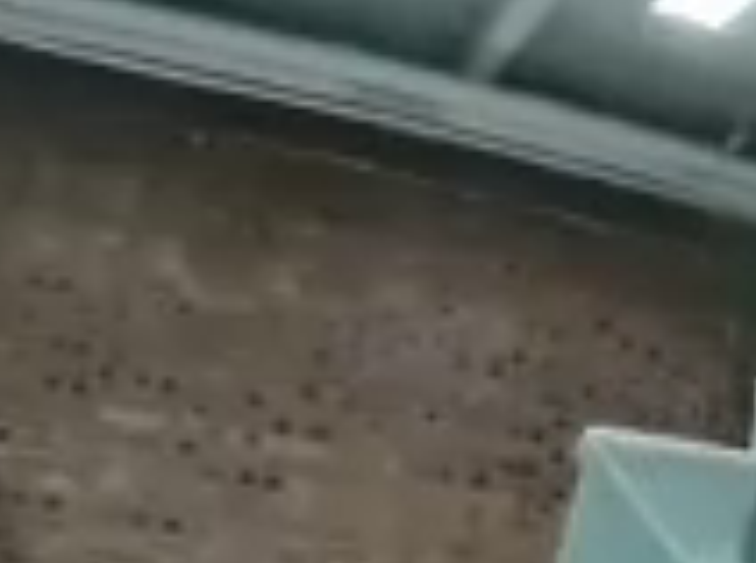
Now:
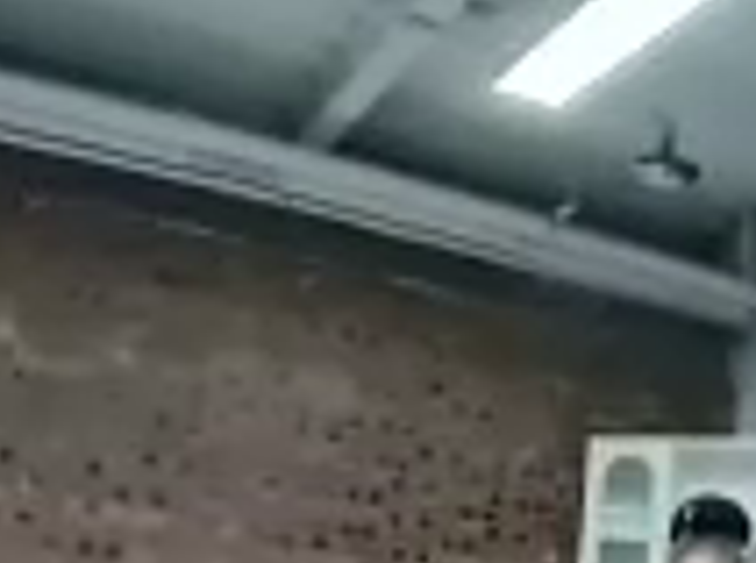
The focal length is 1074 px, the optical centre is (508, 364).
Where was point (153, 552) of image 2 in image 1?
[313, 483]
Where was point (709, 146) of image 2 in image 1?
out of view
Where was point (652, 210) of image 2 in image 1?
out of view
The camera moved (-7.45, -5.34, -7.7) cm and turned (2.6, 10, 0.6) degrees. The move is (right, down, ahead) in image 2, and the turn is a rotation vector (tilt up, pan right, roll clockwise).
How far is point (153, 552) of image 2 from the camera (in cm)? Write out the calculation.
Match in image 1: (313, 483)
Lens distortion: too large to triangulate
Estimated depth ≈ 327.3 cm
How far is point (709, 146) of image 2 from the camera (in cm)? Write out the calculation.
Match in image 1: out of view, so can't triangulate
Estimated depth ≈ 372.5 cm
